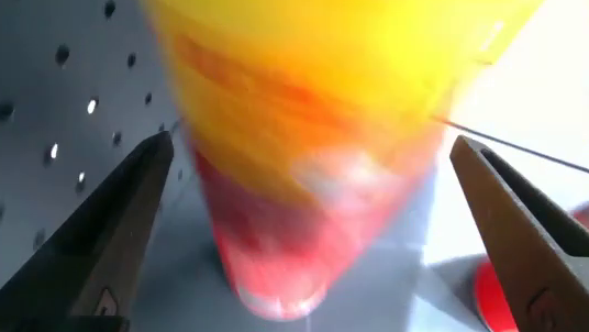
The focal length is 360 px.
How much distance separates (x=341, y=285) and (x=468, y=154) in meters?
0.13

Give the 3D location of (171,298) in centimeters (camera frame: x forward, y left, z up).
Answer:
(20.5, 7.1, -7.7)

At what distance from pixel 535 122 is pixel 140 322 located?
12.90 inches

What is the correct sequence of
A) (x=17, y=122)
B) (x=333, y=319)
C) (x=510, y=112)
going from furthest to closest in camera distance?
(x=510, y=112)
(x=333, y=319)
(x=17, y=122)

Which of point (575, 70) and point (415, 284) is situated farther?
point (575, 70)

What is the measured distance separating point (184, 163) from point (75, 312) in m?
0.17

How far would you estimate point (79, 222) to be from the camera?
0.261 ft

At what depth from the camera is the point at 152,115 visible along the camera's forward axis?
17.8 cm

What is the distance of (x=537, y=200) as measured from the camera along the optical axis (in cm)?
9.2

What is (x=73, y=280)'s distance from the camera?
0.221 feet

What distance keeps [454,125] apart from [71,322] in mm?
292

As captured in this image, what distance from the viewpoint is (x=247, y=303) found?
0.20 metres

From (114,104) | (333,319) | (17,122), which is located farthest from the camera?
(333,319)

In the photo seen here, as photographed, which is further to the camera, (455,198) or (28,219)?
(455,198)

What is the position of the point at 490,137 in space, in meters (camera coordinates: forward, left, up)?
(0.288, -0.155, 0.022)

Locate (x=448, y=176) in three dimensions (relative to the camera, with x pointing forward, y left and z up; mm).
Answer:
(266, -113, -8)

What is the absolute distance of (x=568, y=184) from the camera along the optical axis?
0.27m

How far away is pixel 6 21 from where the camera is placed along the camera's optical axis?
9.3 centimetres

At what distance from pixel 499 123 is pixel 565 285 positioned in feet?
0.84

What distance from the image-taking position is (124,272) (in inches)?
3.34

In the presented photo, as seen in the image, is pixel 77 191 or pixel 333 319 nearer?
pixel 77 191

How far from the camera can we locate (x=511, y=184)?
0.10m

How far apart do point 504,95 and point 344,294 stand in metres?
0.23
